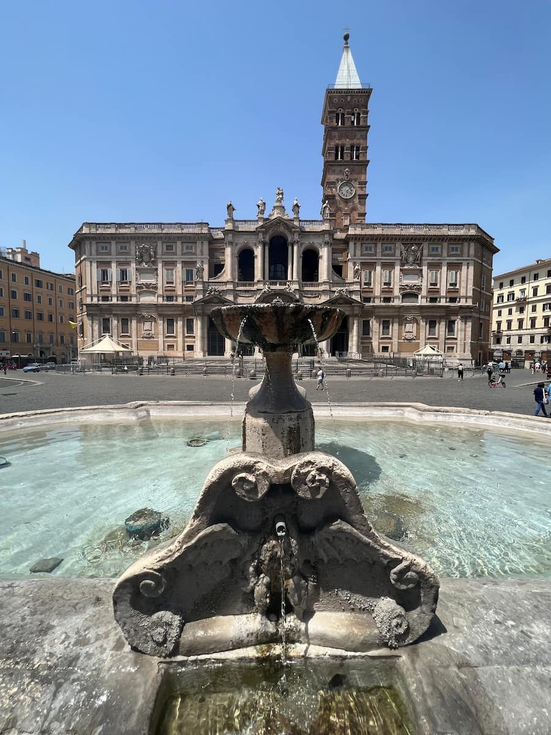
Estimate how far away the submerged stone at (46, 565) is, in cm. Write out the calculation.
Opposite edges: (29, 568), (60, 563)
True size ≈ 28.3 cm
Size in pixels = √((60 − 29)² + (568 − 563)²) = 31 px
Focal length ≈ 340 px
Depth = focal length × true size / size in pixels = 340 × 28.3 / 31 = 310.4 cm
